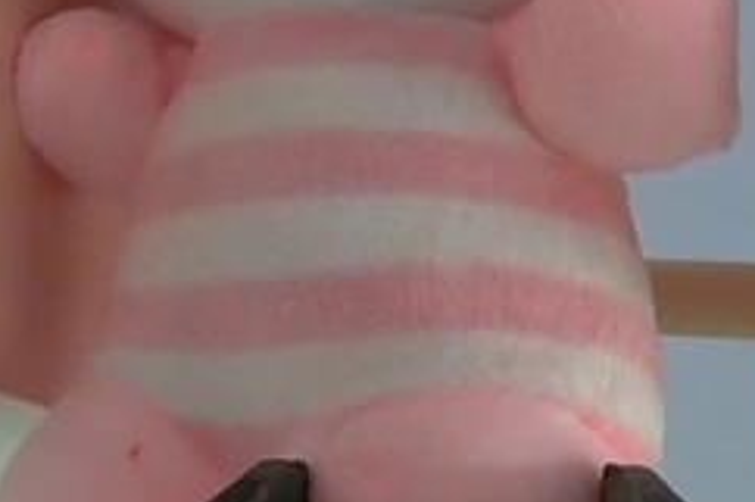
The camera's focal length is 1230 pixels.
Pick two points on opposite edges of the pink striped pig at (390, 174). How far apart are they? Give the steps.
Physical span ≈ 9.1 cm
Edge pixels: (38, 151), (627, 191)
Span in the image = sqrt((627 - 38)^2 + (191 - 151)^2) = 590 px
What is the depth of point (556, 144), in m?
0.161
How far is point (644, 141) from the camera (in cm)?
15.9
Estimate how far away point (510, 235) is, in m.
0.155
